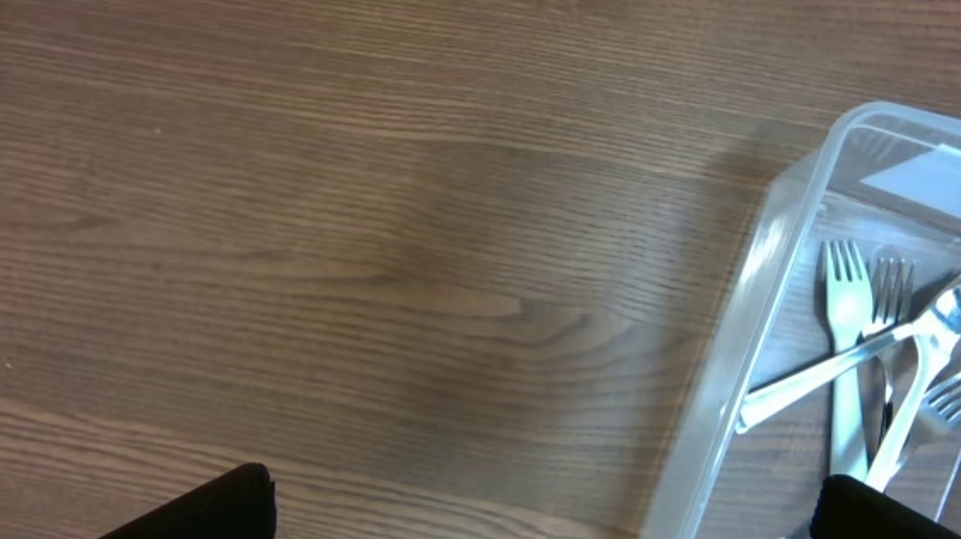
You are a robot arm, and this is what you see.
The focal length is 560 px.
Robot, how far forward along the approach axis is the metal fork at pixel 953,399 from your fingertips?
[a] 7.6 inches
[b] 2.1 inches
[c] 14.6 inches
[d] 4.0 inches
a
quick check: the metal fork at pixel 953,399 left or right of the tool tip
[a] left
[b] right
b
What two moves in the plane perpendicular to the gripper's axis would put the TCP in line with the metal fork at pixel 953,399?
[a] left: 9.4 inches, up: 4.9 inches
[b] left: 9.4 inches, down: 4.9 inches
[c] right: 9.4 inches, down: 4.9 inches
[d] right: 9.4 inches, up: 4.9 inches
c
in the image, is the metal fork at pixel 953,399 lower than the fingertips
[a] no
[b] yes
a
